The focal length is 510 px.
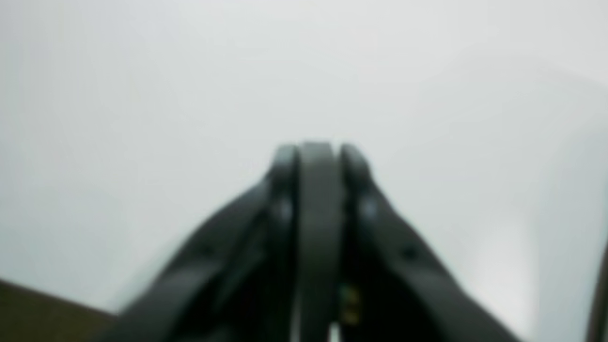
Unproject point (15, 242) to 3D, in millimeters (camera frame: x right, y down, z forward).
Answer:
(-84, 21, 148)

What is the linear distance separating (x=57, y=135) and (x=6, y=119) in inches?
0.53

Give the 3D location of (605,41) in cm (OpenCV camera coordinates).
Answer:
(11.7, -5.0, 20.0)

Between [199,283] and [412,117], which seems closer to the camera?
[199,283]

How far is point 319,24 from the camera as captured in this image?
6.54 inches

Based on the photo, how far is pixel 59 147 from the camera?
0.148 m

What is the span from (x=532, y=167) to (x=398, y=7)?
0.081m

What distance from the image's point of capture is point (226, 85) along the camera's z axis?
0.524 ft

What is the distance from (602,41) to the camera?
7.84 inches

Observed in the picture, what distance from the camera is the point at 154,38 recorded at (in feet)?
0.499

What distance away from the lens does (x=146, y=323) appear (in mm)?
69

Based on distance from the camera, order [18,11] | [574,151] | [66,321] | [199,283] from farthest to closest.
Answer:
[66,321]
[574,151]
[18,11]
[199,283]

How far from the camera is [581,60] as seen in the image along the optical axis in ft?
0.647

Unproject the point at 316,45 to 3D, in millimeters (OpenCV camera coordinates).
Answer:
(4, -40, 167)

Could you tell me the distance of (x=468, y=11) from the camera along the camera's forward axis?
0.181 meters

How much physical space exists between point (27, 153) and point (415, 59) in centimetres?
12.5

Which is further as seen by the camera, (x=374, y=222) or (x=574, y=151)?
(x=574, y=151)

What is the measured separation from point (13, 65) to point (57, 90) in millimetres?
12

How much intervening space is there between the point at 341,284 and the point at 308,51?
92 mm

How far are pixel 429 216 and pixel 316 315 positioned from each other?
0.327 feet

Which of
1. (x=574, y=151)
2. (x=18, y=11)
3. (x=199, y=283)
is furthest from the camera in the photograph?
(x=574, y=151)

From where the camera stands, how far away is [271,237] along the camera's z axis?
9.5 cm

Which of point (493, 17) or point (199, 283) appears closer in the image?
point (199, 283)
